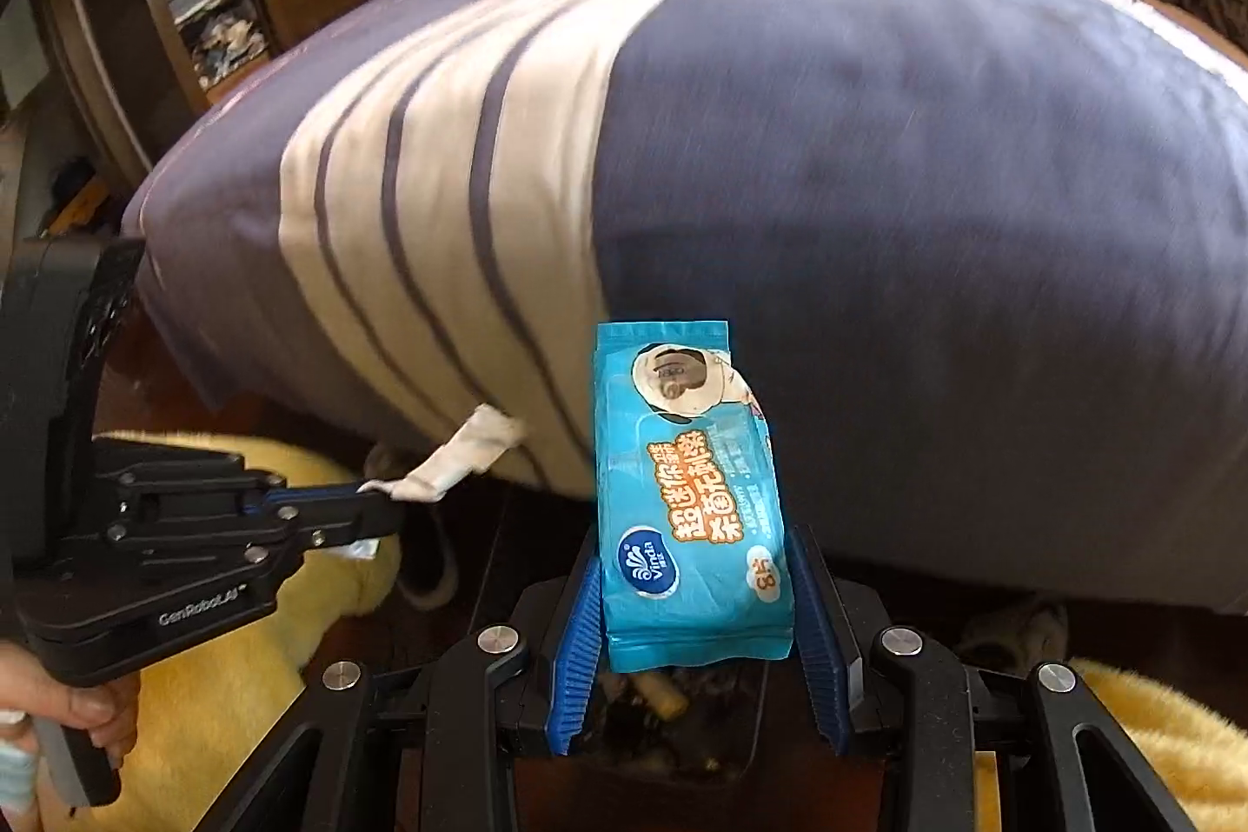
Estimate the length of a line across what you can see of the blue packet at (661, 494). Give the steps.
Real span ≈ 4.1 cm
Opposite edges: (598, 500), (776, 484)
Apparent span = sqrt((776 - 598)^2 + (500 - 484)^2) = 179 px
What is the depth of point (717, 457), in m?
0.126
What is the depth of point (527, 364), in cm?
22.6
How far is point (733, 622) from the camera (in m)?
0.099
